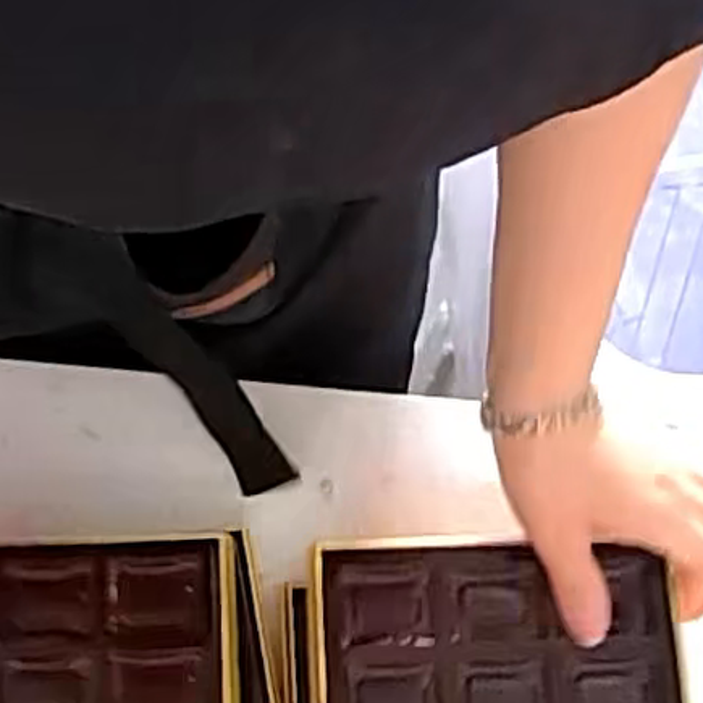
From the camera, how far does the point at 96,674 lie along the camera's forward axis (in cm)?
44.3

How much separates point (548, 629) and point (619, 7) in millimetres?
332

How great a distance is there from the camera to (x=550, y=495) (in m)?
0.453

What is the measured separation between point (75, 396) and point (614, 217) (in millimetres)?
290

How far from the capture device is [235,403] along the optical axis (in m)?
0.476

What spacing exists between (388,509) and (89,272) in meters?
0.229

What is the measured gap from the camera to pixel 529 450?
17.82 inches

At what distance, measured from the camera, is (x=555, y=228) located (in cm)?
43.4

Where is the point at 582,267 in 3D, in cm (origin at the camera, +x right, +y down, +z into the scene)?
(8.9, -3.1, 43.1)

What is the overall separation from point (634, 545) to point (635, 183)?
15.5 cm

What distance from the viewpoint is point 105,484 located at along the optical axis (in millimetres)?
541

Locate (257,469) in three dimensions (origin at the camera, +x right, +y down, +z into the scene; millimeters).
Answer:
(-49, 62, 532)

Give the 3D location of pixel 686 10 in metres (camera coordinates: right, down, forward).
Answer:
(0.058, -0.058, 0.202)

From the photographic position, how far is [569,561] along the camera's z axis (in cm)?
46.0

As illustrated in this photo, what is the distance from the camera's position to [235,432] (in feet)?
1.636

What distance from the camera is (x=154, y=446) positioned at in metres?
0.550
